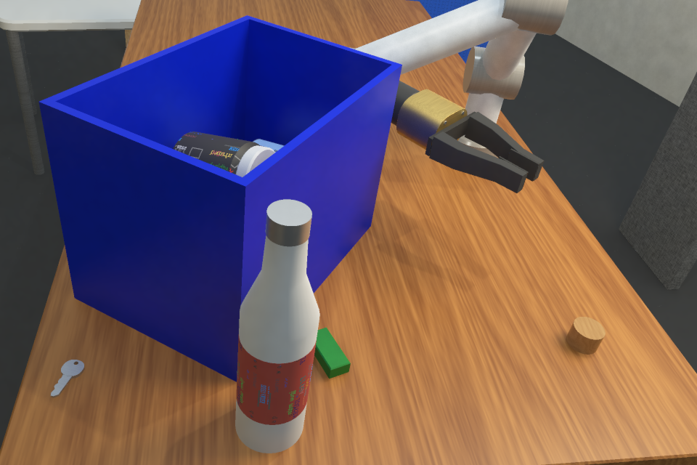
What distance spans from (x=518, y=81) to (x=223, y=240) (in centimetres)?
57.8

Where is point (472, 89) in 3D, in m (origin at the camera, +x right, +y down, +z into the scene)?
(0.182, -0.210, 0.912)

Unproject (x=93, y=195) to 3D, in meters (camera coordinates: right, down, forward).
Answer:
(-0.220, -0.032, 0.535)

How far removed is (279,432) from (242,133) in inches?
16.60

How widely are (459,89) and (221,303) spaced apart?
32.06 inches

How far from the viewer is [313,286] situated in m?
0.68

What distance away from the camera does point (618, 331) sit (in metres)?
0.71

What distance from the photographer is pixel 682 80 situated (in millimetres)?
2913

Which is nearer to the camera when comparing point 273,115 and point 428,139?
point 428,139

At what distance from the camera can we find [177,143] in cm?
63.8

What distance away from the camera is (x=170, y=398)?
1.826 feet

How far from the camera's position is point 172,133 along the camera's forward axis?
0.67 metres

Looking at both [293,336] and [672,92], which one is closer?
[293,336]

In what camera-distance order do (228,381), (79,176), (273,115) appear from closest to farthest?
(79,176), (228,381), (273,115)

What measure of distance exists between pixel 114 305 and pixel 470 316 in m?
0.38

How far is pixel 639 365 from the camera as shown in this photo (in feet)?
2.20

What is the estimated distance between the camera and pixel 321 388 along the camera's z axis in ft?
1.93
